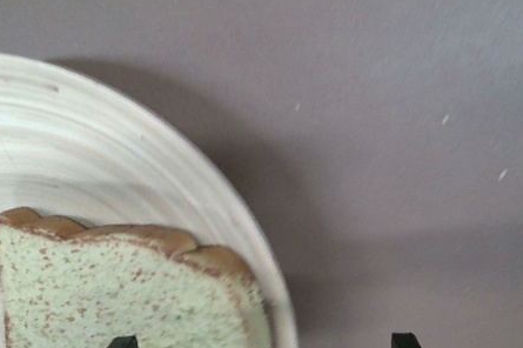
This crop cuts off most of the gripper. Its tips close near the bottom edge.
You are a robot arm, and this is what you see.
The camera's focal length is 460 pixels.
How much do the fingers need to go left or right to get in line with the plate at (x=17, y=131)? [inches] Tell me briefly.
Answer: Best guess: 4.9 inches left.
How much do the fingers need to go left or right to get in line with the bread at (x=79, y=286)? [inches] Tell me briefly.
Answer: Best guess: 3.8 inches left.
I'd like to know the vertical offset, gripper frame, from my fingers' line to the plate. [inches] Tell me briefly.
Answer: About 3.0 inches up.
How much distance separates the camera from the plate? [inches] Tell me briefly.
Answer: Roughly 8.7 inches from the viewpoint.
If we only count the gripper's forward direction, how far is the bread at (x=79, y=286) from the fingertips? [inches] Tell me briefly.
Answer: Still 2.5 inches.
